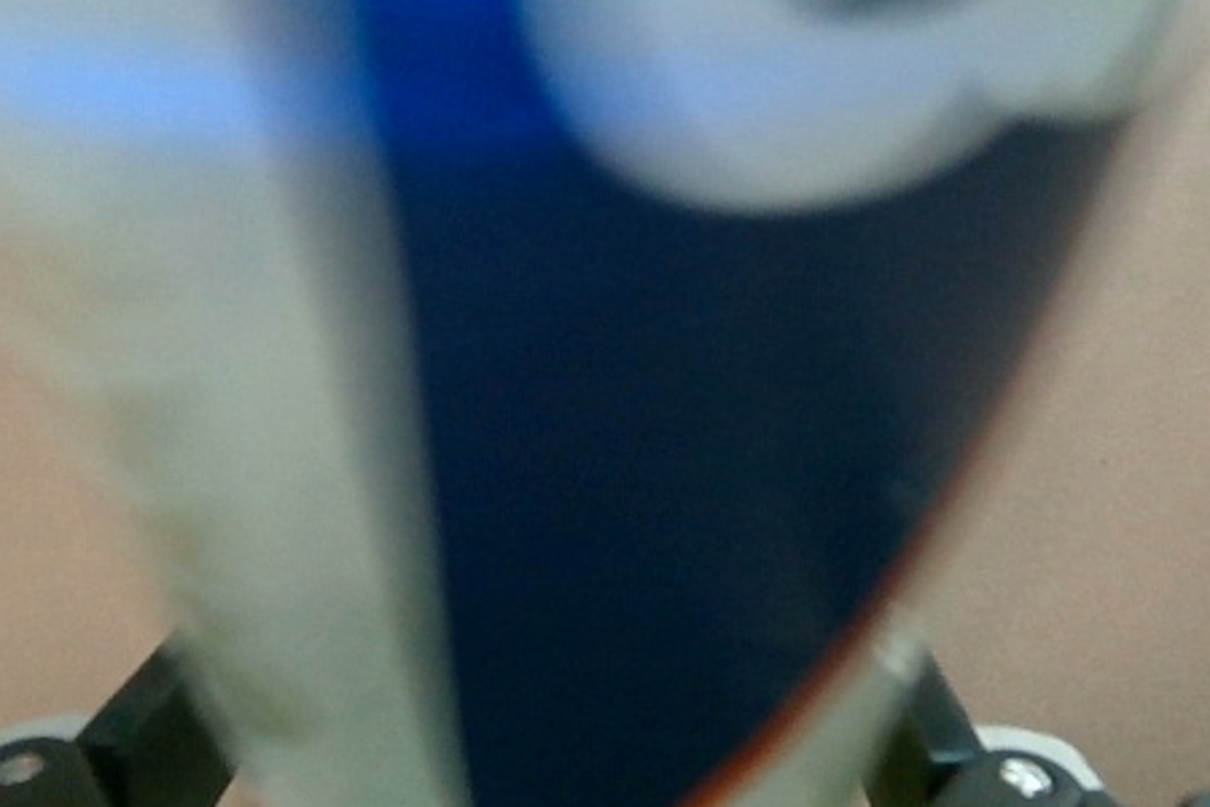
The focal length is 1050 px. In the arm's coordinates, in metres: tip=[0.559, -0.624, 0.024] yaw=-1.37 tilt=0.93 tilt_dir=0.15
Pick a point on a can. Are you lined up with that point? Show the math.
Can: at (641, 375)
Where the gripper would land, going straight down: (556, 669)
Gap right in the picture ≈ 0.011 m
Gap up in the picture ≈ 0.019 m
Picture right, in the arm's axes = (cos(yaw), sin(yaw)) = (cos(-1.37), sin(-1.37)) = (0.199, -0.980)
Picture up, in the arm's axes = (-sin(yaw), cos(yaw)) = (0.980, 0.199)
Move = gap right * picture right + gap up * picture up = 0.011 * (0.199, -0.980) + 0.019 * (0.980, 0.199) = (0.021, -0.007) m
Goal = tip + move = (0.559, -0.624) + (0.021, -0.007) = (0.580, -0.631) m
Distance to move = sqrt(0.021^2 + (-0.007)^2) = 0.022 m
Lined up (within 0.02 m)? 0.022 >= 0.02, so no
